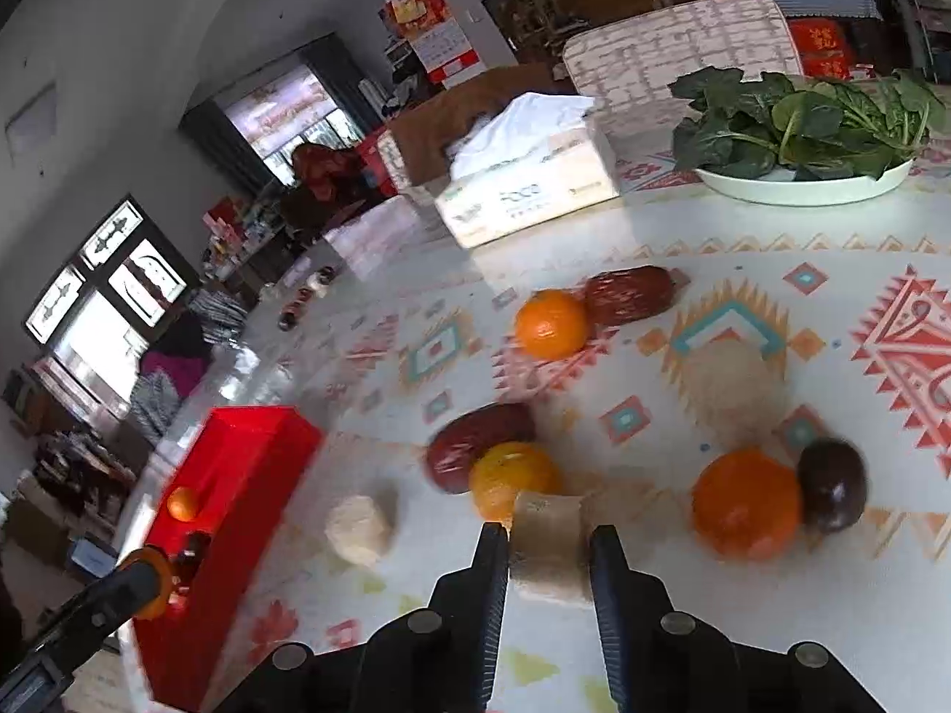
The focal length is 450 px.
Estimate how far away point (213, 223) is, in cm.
318.9
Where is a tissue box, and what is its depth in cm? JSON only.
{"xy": [529, 188], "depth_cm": 30.9}
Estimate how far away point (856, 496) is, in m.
0.101
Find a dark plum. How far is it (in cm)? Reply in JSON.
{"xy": [832, 483], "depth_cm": 10.3}
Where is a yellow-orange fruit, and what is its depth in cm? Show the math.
Location: (512, 476)
Edge pixels: (473, 503), (549, 456)
Apparent size = sqrt((549 - 473)^2 + (503 - 456)^2) = 89 px
True size: about 3.2 cm
Distance = focal length * true size / apparent size = 450 * 3.2 / 89 = 16.2 cm
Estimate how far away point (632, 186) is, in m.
0.316
